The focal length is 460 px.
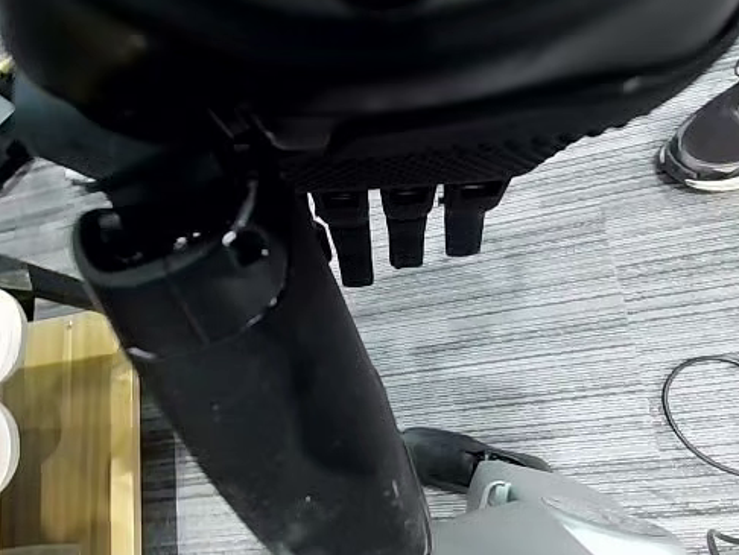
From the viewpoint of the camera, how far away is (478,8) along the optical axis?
47mm

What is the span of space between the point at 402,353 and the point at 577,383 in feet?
0.687

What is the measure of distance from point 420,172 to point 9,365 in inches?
16.53

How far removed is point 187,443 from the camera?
0.242 ft

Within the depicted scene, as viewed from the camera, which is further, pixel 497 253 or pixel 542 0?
pixel 497 253

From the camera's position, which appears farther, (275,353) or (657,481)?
(657,481)

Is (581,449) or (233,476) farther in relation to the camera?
(581,449)

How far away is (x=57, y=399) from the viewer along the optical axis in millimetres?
587

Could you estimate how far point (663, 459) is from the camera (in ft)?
1.640

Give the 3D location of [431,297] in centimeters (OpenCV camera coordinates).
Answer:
(8.0, 2.5, 60.1)

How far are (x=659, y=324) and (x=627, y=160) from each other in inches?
8.10

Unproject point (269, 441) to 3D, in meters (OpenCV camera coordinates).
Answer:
(-0.016, 0.027, 0.072)

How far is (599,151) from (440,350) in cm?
32.0

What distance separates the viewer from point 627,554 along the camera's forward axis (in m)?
0.246

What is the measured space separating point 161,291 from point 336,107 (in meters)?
0.030

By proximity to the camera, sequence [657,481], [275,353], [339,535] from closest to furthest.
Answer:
1. [275,353]
2. [339,535]
3. [657,481]

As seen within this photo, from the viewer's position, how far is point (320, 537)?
91 mm

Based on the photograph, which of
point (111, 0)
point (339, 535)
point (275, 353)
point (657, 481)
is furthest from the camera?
point (657, 481)

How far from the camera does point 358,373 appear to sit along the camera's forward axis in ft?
0.259

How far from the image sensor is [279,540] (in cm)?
8.9

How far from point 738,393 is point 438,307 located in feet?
1.108

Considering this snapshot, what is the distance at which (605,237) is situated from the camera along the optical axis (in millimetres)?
574

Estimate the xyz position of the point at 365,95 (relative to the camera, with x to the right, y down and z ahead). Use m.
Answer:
(0.000, -0.020, 0.052)
